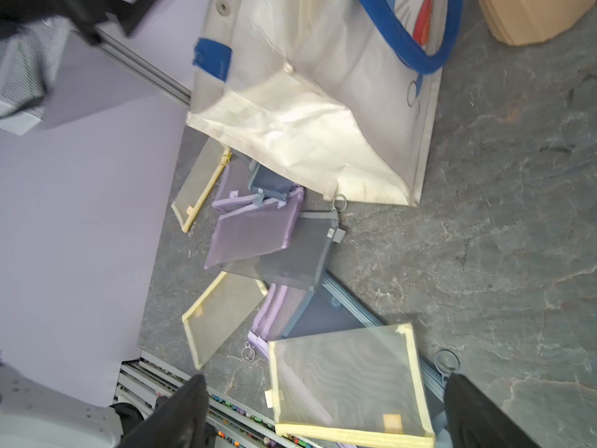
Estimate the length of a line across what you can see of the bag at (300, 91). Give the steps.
Actual size ≈ 29.7 cm
Opposite edges: (194, 84), (436, 102)
Size in the image = √((436 - 194)² + (102 - 84)²) = 243 px
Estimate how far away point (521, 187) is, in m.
0.295
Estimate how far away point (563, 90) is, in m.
0.291
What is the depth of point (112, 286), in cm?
67.5
